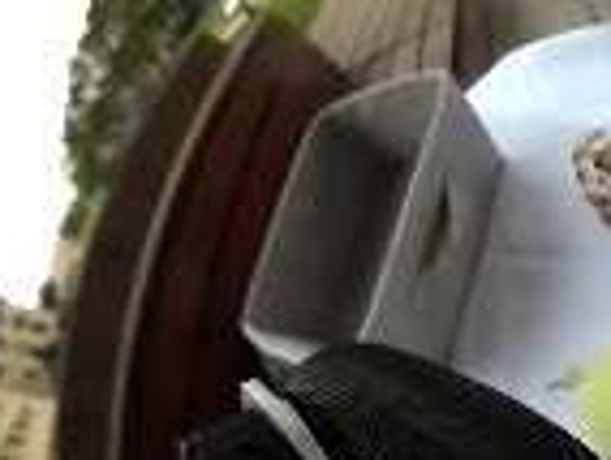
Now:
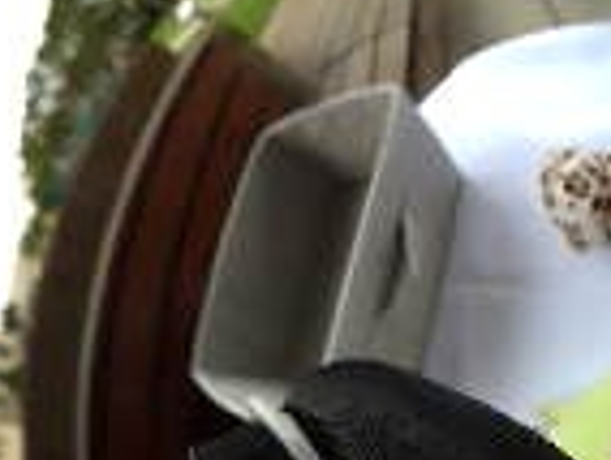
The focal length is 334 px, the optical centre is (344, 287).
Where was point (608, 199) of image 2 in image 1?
out of view
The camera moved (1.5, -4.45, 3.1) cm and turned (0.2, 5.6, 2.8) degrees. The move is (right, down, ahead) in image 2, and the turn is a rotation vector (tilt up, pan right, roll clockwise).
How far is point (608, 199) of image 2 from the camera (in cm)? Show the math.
Match in image 1: out of view, so can't triangulate
Depth ~ 26.1 cm
